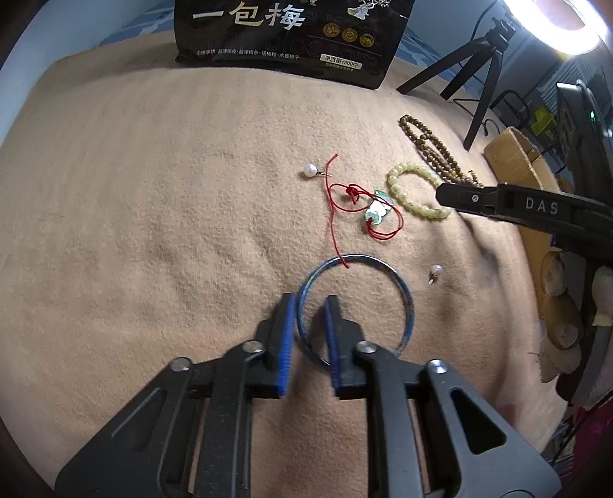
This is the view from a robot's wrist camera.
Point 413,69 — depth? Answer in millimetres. 311 mm
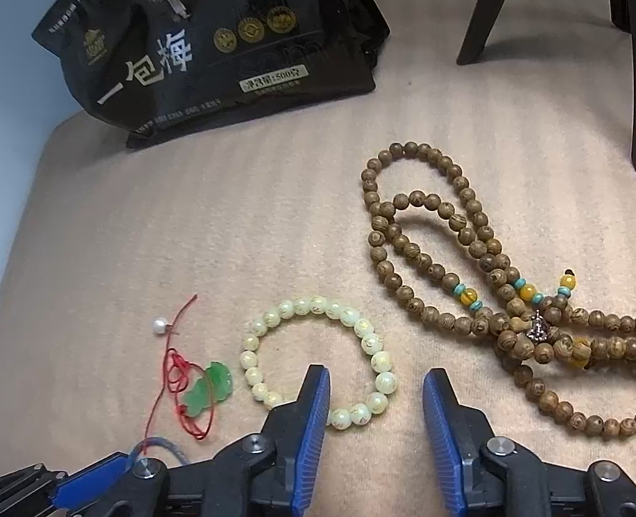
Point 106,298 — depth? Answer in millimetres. 224 mm
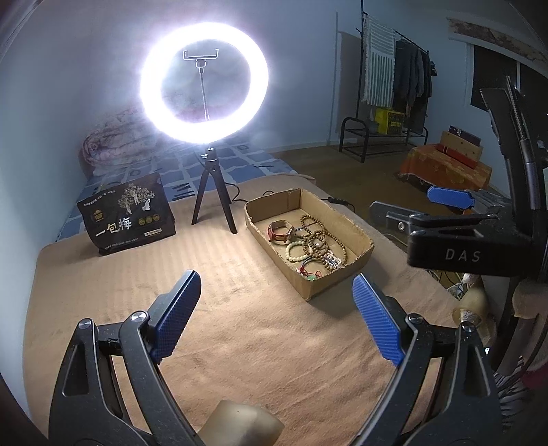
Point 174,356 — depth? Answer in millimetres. 248 mm
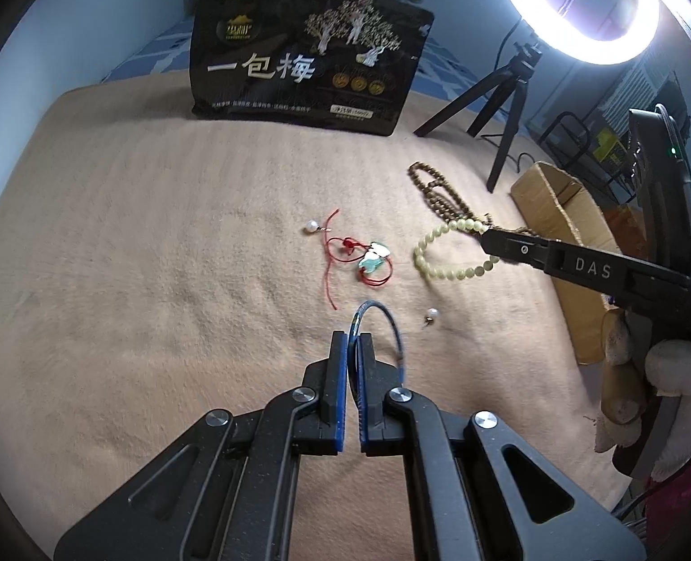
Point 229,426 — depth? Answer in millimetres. 64 mm
